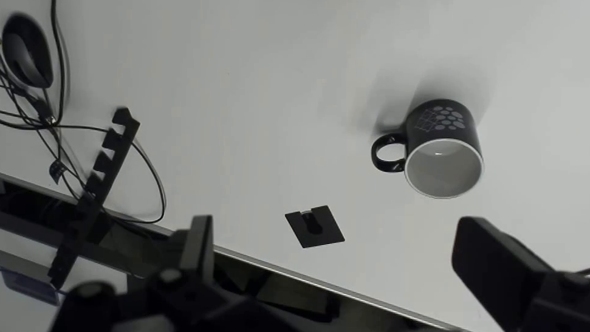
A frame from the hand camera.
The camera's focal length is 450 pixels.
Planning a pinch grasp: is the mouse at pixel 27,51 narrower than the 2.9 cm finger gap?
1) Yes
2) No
2
